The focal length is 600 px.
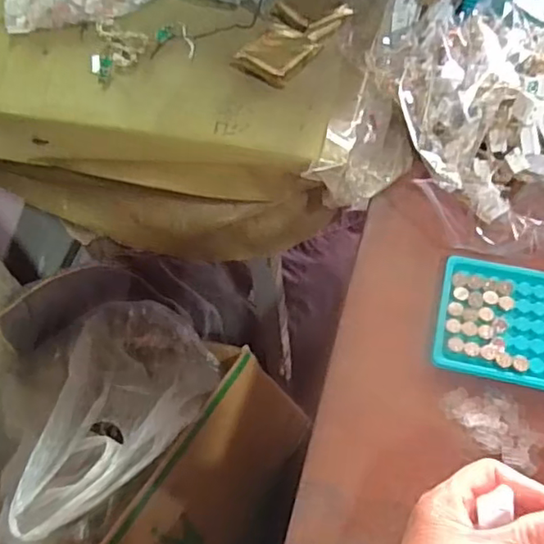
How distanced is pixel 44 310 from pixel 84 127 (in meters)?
0.39

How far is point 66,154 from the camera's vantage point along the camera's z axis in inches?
22.36

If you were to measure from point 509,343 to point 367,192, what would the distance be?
17.6 cm

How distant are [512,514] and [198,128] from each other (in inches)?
14.92

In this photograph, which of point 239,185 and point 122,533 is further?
point 122,533

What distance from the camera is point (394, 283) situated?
0.46 metres

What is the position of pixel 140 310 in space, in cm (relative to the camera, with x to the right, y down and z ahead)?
(-17.9, 5.5, 81.9)

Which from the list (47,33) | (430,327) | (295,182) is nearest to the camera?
(430,327)

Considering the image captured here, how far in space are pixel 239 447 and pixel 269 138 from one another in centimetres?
36.1

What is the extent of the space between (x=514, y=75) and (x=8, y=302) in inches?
26.62

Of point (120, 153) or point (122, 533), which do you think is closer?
point (120, 153)

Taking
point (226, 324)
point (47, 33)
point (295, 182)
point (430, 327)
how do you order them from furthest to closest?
point (226, 324) > point (47, 33) > point (295, 182) > point (430, 327)

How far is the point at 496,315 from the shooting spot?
1.420ft

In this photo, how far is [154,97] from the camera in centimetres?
54.9

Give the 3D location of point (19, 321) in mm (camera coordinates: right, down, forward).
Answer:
(-347, 71, 831)

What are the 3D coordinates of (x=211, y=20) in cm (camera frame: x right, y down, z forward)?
(-5.8, -24.6, 60.3)

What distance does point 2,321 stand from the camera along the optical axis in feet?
2.69

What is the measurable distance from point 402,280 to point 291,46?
0.24 m

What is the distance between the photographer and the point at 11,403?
0.73 meters

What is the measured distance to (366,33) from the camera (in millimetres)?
579

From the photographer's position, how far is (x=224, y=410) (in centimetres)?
67.1

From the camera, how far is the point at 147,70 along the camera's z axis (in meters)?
0.57

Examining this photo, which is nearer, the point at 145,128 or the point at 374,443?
the point at 374,443
